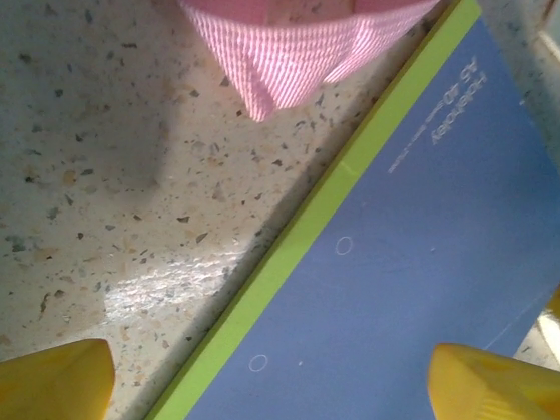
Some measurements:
pixel (142, 418) compared to pixel (34, 45), nearer	Pixel (34, 45)
depth of pixel (182, 311)	11.2 cm
depth reading for pixel (60, 217)	9.0 cm
pixel (469, 415) or pixel (311, 2) in front	Pixel (469, 415)
measured depth of pixel (44, 66)	8.1 cm
spatial distance pixel (142, 418) to pixel (182, 311)	3.8 cm
